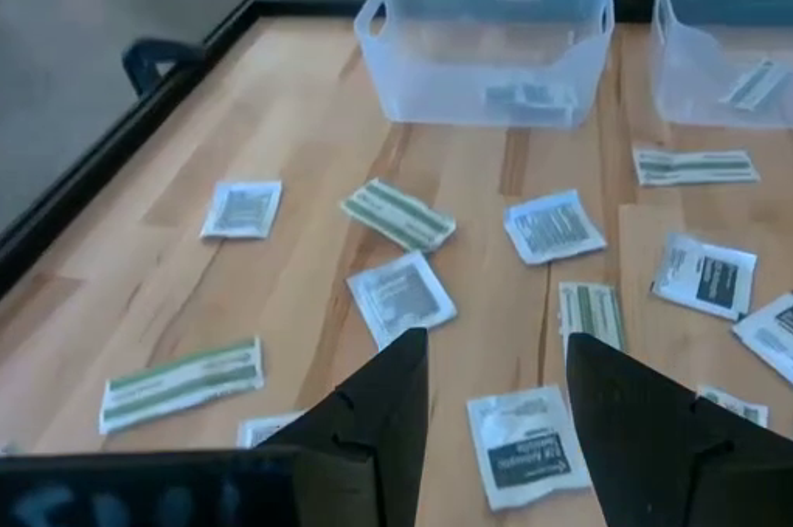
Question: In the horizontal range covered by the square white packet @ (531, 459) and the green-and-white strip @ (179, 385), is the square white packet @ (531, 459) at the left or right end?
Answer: right

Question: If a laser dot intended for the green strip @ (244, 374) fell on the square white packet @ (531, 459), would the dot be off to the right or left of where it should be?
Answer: right

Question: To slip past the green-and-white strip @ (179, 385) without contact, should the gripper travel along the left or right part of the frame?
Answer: right

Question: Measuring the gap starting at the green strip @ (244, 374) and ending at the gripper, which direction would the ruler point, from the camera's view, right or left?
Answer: right

